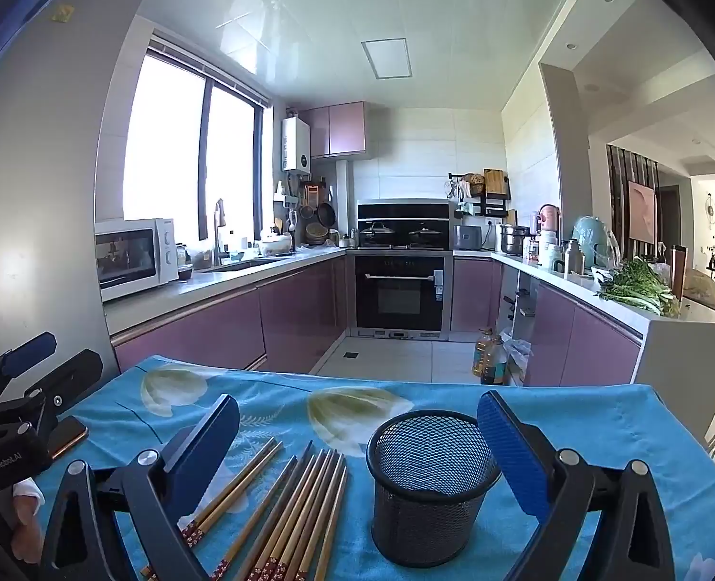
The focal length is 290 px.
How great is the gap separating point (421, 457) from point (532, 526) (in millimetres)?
128

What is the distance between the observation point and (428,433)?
0.192 meters

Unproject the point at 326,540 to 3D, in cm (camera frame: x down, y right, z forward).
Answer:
(19.2, -2.4, 16.5)

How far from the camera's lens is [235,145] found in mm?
1994

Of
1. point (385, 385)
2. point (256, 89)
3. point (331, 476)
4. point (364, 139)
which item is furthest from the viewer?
point (364, 139)

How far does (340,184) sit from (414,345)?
1751mm

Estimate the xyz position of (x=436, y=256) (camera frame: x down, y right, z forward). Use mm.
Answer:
(-284, 641, 2334)

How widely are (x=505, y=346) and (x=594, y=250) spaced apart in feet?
2.635

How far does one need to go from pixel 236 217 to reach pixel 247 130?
2.618ft

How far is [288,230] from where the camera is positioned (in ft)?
8.177

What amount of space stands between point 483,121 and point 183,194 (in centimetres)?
278.0

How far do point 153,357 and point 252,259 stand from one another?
1.523 meters

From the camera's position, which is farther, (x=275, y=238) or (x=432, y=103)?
(x=432, y=103)

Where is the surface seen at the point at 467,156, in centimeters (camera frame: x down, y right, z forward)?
(-136.3, 109.1, 258.7)

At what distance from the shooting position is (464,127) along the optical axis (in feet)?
8.291

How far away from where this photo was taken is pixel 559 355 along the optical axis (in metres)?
0.934

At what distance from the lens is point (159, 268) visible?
2.804 feet

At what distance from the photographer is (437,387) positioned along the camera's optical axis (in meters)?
0.379

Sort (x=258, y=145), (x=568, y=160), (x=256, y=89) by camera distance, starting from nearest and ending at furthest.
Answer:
(x=568, y=160), (x=256, y=89), (x=258, y=145)

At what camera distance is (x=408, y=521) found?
0.436ft

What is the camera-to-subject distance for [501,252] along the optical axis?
213.3cm

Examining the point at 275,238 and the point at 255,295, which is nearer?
the point at 255,295

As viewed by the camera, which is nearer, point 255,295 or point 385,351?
point 255,295
